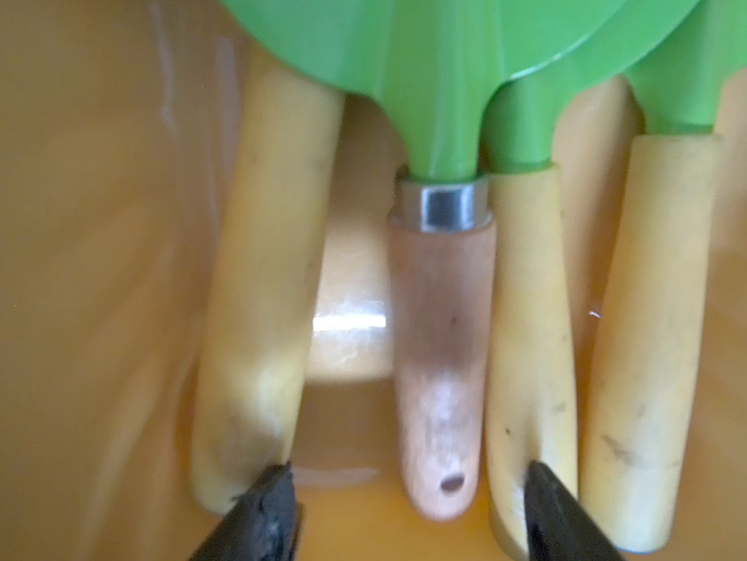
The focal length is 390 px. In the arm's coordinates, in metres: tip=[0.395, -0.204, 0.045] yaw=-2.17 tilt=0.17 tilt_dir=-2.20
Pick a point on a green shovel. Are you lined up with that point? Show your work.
Green shovel: at (438, 340)
Where the gripper would land: (407, 483)
Gap right in the image ≈ 0.006 m
Gap up in the image ≈ 0.041 m
Image right, in the arm's axes = (cos(yaw), sin(yaw)) = (cos(-2.17), sin(-2.17)) = (-0.564, -0.826)
Image up, in the arm's axes = (-sin(yaw), cos(yaw)) = (0.826, -0.564)
Move = gap right · image right + gap up · image up = 0.006 · (-0.564, -0.826) + 0.041 · (0.826, -0.564) = (0.030, -0.028) m
Goal = tip + move = (0.395, -0.204) + (0.030, -0.028) = (0.425, -0.232) m
Distance to move = √(0.030² + (-0.028)²) = 0.041 m
Lined up (within 0.02 m)? 0.041 ≥ 0.02, so no
